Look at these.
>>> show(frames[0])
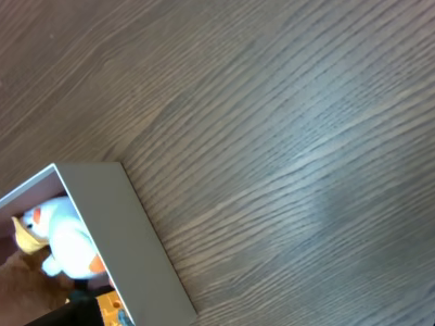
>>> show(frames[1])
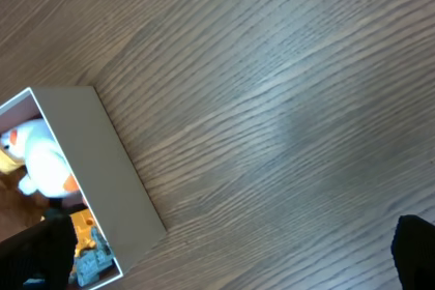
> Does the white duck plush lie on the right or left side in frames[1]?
Left
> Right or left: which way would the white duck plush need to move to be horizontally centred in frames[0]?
Right
